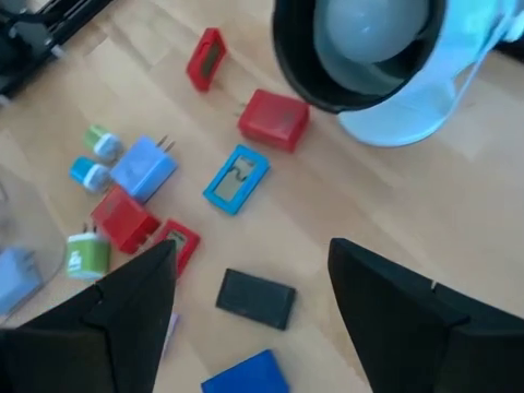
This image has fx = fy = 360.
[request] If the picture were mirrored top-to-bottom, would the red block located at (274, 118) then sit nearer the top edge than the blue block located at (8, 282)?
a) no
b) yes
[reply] a)
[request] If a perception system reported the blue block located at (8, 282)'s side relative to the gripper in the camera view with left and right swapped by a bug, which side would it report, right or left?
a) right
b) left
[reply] a)
